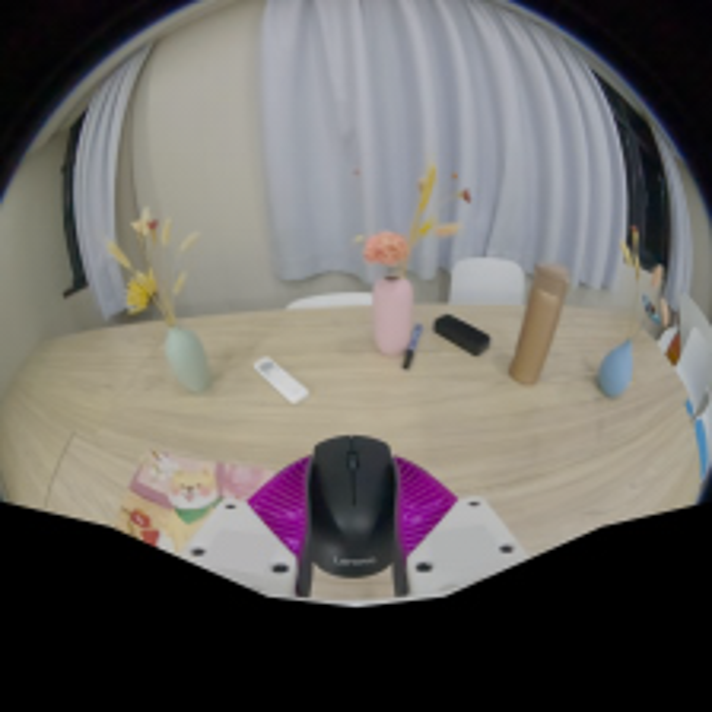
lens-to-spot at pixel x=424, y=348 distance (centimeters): 54.7
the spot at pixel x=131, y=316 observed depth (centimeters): 115.1
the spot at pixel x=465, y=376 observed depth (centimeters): 47.3
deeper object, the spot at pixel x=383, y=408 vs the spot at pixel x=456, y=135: spot at pixel x=456, y=135
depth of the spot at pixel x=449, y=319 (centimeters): 57.1
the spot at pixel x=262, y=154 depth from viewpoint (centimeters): 77.3
